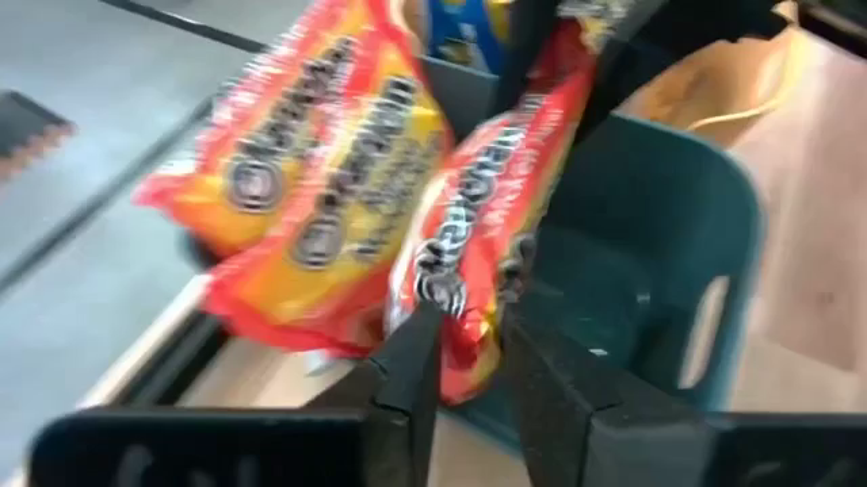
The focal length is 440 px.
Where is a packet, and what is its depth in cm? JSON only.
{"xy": [462, 268], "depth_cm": 10.8}
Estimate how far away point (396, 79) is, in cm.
17.7
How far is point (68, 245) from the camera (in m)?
1.342
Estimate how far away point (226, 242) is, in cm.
14.8
